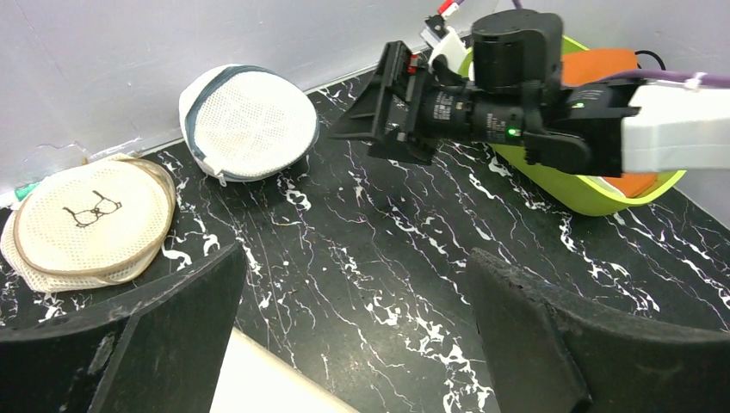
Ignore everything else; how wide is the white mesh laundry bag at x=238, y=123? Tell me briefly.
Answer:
It's about 6.3 inches across.
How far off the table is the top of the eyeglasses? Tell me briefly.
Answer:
Its top is 1.4 inches up.
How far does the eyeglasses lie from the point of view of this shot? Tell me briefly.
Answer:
Around 17.0 inches.
